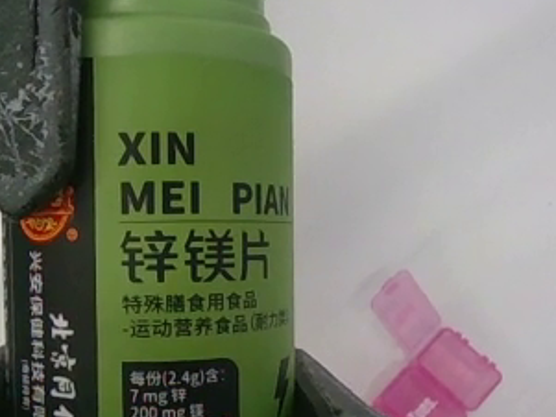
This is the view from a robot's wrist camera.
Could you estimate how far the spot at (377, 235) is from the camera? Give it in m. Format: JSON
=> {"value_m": 0.428}
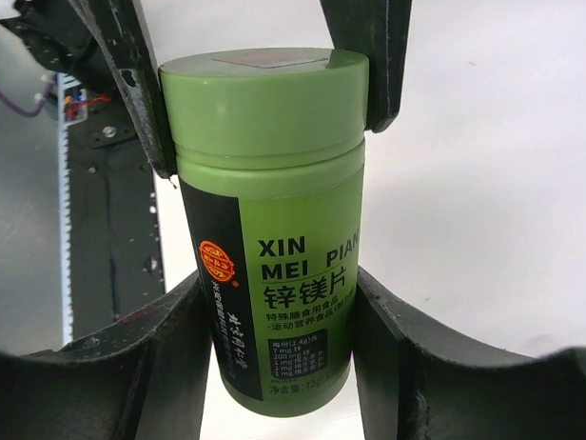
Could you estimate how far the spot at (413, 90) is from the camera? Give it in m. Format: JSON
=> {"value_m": 0.409}
